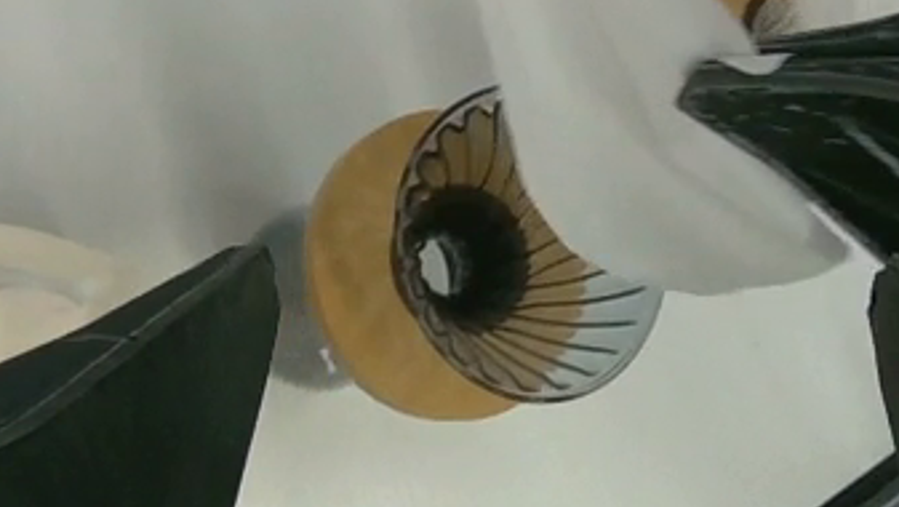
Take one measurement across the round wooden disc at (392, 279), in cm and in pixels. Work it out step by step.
Actual span: about 10.4 cm
Edges: (356, 145), (429, 418)
Span in pixels = sqrt((429 - 356)^2 + (418 - 145)^2) = 283 px
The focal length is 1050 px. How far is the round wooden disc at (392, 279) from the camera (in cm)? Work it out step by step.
Distance = focal length * actual span / span in pixels = 1050 * 10.4 / 283 = 38.6 cm
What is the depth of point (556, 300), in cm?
40.2
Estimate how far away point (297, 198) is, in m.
0.516
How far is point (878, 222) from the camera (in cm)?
23.6
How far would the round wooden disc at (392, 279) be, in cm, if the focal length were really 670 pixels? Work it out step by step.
Distance = focal length * actual span / span in pixels = 670 * 10.4 / 283 = 24.6 cm
